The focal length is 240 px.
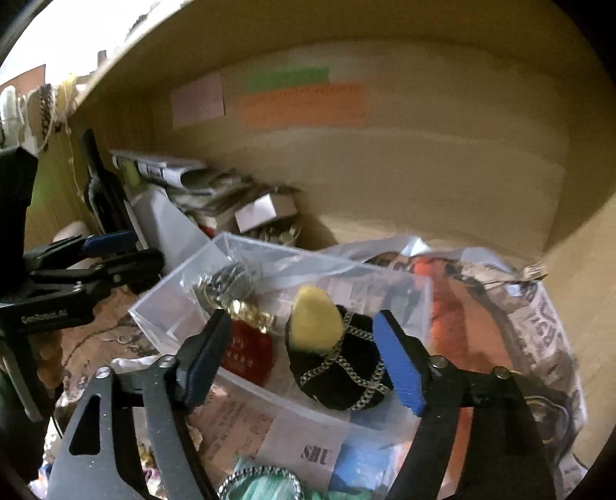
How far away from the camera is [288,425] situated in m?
0.167

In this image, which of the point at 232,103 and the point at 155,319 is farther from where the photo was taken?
the point at 232,103

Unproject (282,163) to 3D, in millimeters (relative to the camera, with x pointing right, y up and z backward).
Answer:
(-31, 145, -356)

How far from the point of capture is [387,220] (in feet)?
1.107

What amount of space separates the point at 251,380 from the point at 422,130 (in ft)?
1.124

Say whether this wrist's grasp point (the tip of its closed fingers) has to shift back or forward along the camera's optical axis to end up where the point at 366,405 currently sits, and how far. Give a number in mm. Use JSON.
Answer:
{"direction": "forward", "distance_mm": 30}

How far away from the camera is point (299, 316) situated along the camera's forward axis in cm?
19.3

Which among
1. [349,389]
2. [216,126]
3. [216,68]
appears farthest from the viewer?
[216,126]

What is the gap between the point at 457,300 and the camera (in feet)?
0.876

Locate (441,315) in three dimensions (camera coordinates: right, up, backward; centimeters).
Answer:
(16.9, -7.4, -24.9)

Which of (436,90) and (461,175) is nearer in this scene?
(436,90)

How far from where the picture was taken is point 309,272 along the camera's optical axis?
329mm

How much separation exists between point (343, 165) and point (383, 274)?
174 millimetres

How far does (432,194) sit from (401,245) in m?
0.093

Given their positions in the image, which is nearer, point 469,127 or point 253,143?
point 469,127

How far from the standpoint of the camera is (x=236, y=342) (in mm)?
218

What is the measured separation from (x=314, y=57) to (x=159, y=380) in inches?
14.26

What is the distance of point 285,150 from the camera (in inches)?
13.47

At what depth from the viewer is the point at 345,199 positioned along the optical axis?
349 millimetres

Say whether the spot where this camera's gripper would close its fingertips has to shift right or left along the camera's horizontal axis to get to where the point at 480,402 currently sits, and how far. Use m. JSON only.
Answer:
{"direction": "right", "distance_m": 0.059}

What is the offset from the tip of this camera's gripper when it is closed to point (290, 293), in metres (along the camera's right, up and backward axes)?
(-0.017, -0.013, -0.178)

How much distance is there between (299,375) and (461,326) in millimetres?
199

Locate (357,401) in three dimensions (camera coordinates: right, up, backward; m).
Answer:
(0.044, -0.117, -0.161)

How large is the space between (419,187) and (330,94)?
0.176 metres

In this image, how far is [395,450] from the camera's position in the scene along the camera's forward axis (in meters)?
0.137

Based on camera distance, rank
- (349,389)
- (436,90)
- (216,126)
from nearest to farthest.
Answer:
(349,389) → (436,90) → (216,126)

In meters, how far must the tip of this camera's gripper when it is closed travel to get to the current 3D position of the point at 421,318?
0.110
